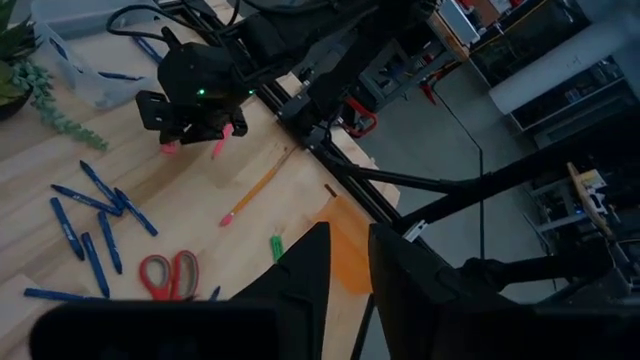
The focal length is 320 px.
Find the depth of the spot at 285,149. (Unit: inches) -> Estimated at 29.3 in.
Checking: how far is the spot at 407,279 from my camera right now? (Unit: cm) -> That's 7.0 cm.
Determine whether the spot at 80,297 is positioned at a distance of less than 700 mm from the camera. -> yes
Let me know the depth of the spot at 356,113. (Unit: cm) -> Looks like 256.0 cm.
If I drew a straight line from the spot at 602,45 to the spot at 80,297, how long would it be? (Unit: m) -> About 6.833 m, straight-line.
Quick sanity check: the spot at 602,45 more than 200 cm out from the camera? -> yes
